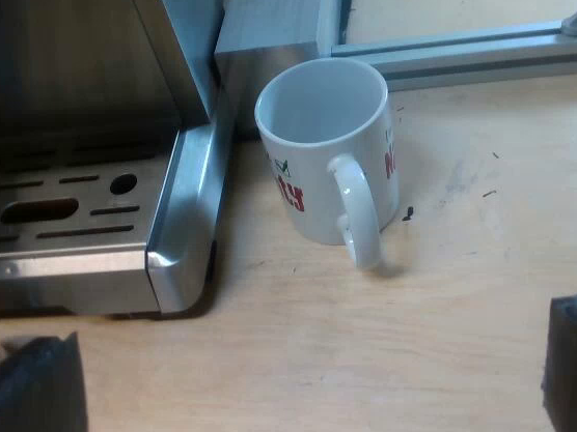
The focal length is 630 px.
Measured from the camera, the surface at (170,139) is 44.7 cm away.
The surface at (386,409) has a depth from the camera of 34.5 cm.
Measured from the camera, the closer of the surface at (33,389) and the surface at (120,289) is the surface at (33,389).
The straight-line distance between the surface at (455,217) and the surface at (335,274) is 8.8 cm.
